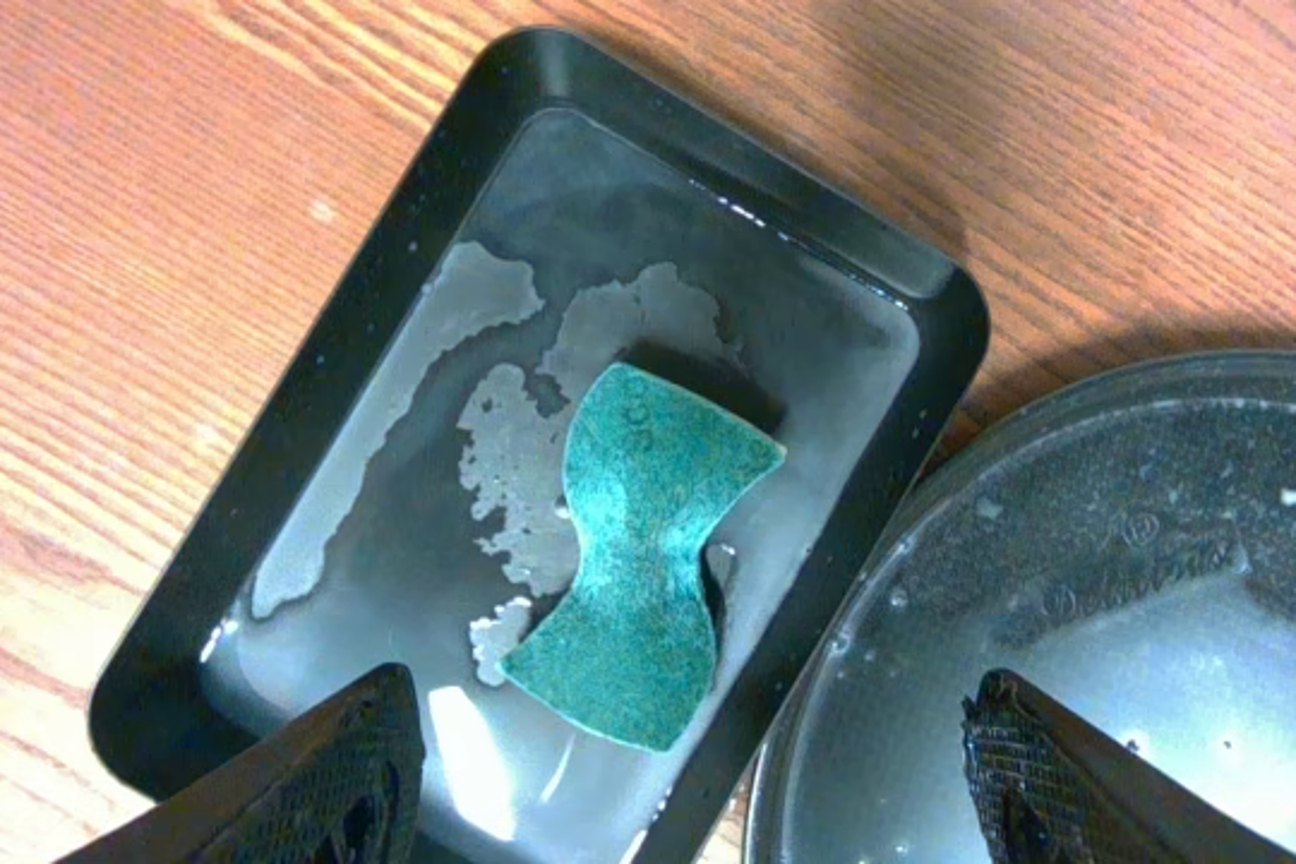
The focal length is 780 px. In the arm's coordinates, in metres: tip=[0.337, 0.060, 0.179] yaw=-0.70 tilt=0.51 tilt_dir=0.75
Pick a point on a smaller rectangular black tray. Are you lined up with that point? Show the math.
Smaller rectangular black tray: at (356, 387)
Spot straight below the gripper: (657, 558)
Offset right in the picture ≈ -0.107 m
Offset up in the picture ≈ 0.057 m
Picture right, in the arm's axes = (cos(yaw), sin(yaw)) = (cos(-0.70), sin(-0.70)) = (0.765, -0.644)
Picture up, in the arm's axes = (-sin(yaw), cos(yaw)) = (0.644, 0.765)
Move = offset right × picture right + offset up × picture up = -0.107 × (0.765, -0.644) + 0.057 × (0.644, 0.765) = (-0.045, 0.113) m
Target = tip + move = (0.337, 0.060) + (-0.045, 0.113) = (0.292, 0.173) m
Length of the move = √((-0.045)² + 0.113²) = 0.122 m
Lined up (within 0.02 m)? 0.122 ≥ 0.02, so no
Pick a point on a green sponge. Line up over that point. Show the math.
Green sponge: at (644, 553)
Spot straight below the gripper: (657, 558)
Offset right in the picture ≈ -0.004 m
Offset up in the picture ≈ 0.002 m
Picture right, in the arm's axes = (cos(yaw), sin(yaw)) = (cos(-0.70), sin(-0.70)) = (0.765, -0.644)
Picture up, in the arm's axes = (-sin(yaw), cos(yaw)) = (0.644, 0.765)
Move = offset right × picture right + offset up × picture up = -0.004 × (0.765, -0.644) + 0.002 × (0.644, 0.765) = (-0.002, 0.004) m
Target = tip + move = (0.337, 0.060) + (-0.002, 0.004) = (0.335, 0.064) m
Length of the move = √((-0.002)² + 0.004²) = 0.004 m
Lined up before moving (within 0.02 m)? 0.004 < 0.02, so yes
